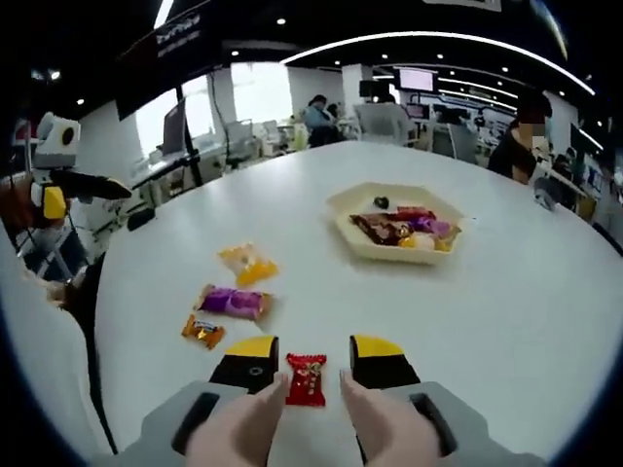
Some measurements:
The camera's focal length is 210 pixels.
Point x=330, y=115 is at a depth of 242.0 cm.
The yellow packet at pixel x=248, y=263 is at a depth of 23.1 cm.
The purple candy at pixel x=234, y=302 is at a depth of 18.5 cm.
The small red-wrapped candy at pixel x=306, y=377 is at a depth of 12.9 cm.
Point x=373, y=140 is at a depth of 171.2 cm.
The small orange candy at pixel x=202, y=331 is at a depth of 16.3 cm.
